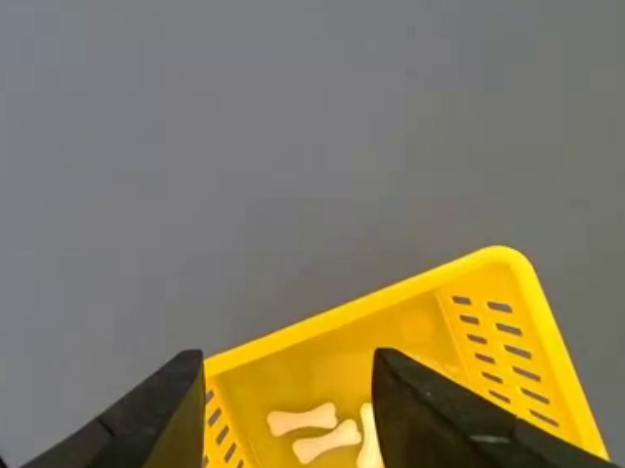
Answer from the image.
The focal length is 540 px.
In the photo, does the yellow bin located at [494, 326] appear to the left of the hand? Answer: no
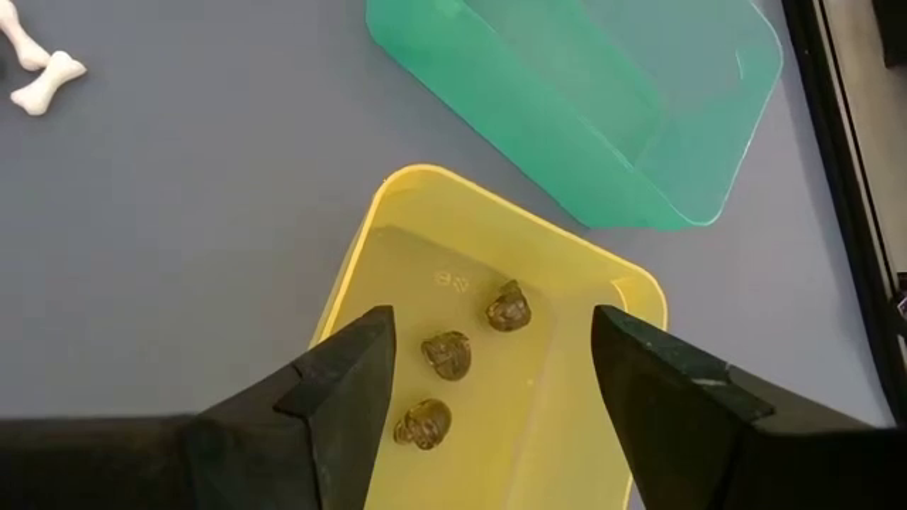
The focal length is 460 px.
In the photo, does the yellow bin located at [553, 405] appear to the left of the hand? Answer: no
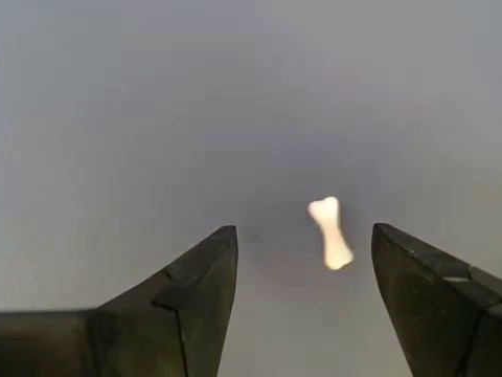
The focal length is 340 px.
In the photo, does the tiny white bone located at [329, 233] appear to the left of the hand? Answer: no
